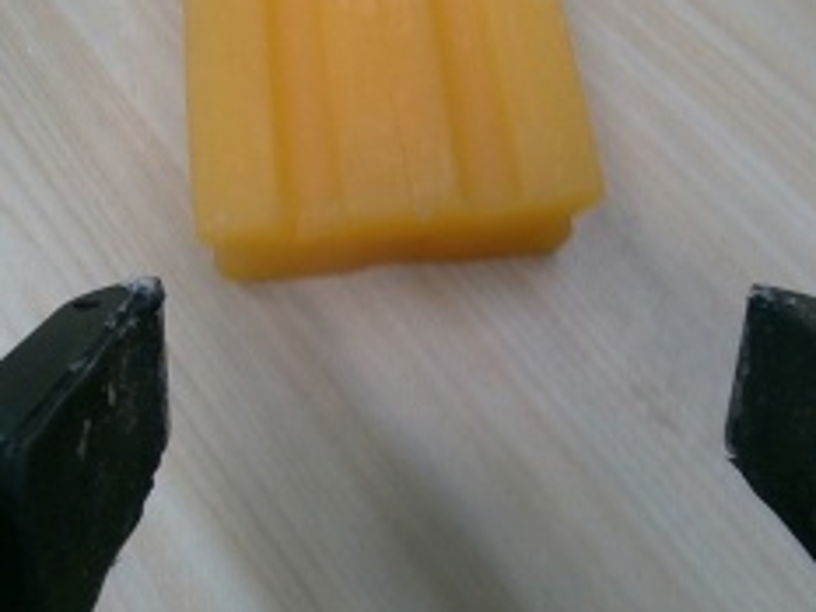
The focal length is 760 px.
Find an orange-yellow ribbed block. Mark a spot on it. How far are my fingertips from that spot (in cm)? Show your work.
Where the fingertips would meet: pixel (433, 309), depth ≈ 11.2 cm
Orange-yellow ribbed block: pixel (393, 127), depth ≈ 13.7 cm
Ahead = object depth - fingertip depth = 13.7 - 11.2 = 2.5 cm
Right of the fingertips ≈ -0.5 cm
Down from the fingertips ≈ -3.1 cm
Straight-line distance = √(ahead² + right² + down²) = √(2.5² + (-0.5)² + (-3.1)²) = 4.0 cm
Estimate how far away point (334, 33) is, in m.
0.142
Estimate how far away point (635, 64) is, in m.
0.177
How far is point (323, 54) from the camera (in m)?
0.140
